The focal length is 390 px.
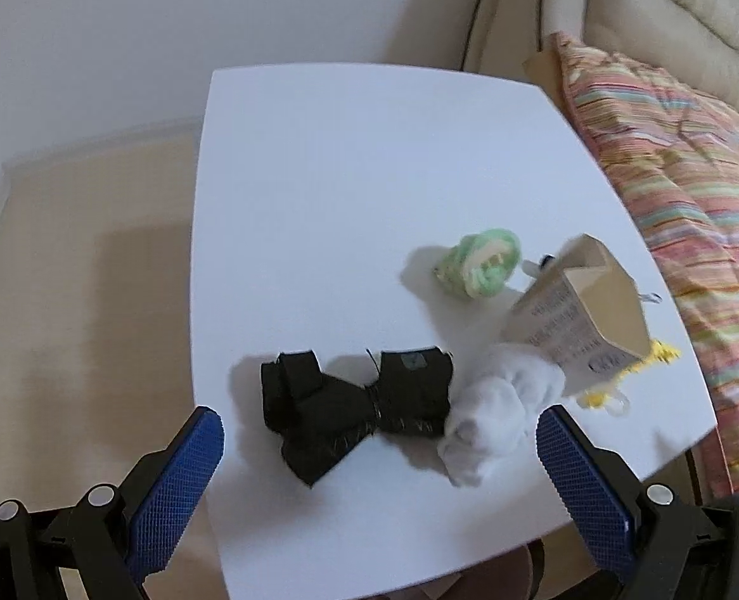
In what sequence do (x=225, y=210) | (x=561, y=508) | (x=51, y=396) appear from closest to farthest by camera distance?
(x=561, y=508) → (x=225, y=210) → (x=51, y=396)

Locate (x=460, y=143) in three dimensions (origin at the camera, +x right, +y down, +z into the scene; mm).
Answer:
(71, -123, 284)

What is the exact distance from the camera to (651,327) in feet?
0.765

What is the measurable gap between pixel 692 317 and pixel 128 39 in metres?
1.144

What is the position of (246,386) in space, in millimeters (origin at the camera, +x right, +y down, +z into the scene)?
(-58, 40, 173)

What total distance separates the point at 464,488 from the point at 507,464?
1.04 inches

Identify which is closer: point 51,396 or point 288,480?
point 288,480

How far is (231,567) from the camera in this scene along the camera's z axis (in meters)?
0.132

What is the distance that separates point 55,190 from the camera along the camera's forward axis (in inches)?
30.22

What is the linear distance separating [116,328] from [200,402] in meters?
0.639

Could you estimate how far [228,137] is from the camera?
24.8 centimetres

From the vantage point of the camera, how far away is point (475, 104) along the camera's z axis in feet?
1.049

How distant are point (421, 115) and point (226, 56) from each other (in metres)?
0.700

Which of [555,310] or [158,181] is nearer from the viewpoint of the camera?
[555,310]

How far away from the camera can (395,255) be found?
222mm

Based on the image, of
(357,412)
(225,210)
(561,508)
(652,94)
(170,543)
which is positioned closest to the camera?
(170,543)

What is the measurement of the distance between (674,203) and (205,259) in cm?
57.6

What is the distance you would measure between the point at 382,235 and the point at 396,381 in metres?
0.102

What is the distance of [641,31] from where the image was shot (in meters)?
0.481

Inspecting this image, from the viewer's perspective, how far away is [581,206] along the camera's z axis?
27.8cm

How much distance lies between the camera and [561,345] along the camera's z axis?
16.4 cm

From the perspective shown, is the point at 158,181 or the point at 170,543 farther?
the point at 158,181

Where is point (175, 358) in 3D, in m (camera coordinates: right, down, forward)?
(-0.355, 0.106, 0.647)
